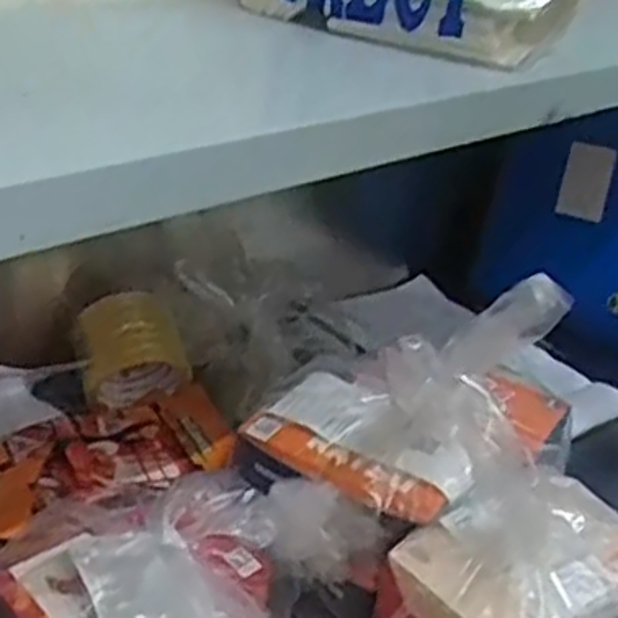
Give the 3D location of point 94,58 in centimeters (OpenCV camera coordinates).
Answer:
(-17.1, -20.0, 76.2)

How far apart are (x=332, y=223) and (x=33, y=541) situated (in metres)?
0.722

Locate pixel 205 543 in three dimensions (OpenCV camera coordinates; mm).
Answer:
(-72, 162, 680)

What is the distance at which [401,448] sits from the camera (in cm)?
75.9

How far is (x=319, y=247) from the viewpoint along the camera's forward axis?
1.348 m

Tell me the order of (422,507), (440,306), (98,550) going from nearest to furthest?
(98,550) < (422,507) < (440,306)

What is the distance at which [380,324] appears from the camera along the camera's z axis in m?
1.240

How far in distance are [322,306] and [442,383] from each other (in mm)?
406

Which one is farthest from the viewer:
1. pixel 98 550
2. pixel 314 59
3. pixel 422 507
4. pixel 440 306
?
pixel 440 306

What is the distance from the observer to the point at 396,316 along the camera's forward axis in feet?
4.021

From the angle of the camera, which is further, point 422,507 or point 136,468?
point 136,468

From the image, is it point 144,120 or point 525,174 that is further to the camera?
point 525,174

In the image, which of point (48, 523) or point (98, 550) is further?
point (48, 523)

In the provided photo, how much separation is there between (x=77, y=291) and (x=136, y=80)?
0.226 meters

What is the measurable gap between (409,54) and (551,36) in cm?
10.9

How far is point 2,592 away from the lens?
68.5cm

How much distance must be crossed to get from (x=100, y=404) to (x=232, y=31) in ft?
1.152

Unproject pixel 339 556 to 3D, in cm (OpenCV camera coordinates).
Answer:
(2.2, 18.4, 73.2)

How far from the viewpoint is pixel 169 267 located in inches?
37.77

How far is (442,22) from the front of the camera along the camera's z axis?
0.717 metres

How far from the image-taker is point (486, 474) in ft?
2.112

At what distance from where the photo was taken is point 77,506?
74.2cm

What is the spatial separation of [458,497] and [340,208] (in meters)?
0.669
